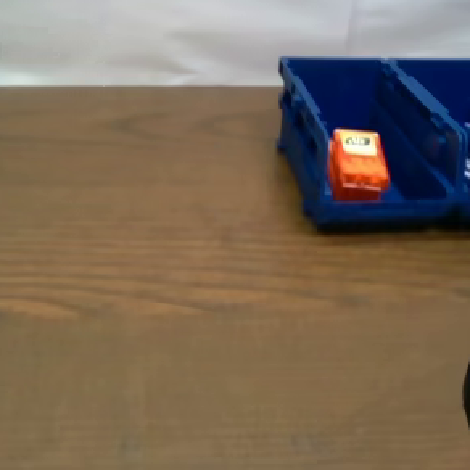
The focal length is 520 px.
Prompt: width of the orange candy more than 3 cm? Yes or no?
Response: Yes.

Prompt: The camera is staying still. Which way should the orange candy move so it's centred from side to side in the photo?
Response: Left.

